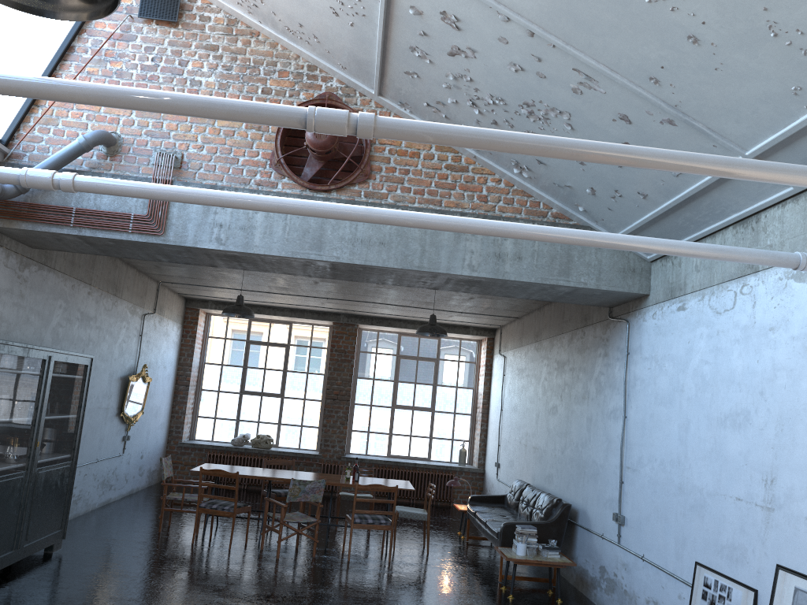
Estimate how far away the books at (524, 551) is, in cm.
826.6
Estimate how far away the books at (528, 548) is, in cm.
827.0
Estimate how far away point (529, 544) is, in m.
8.29
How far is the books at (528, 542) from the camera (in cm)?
829.6
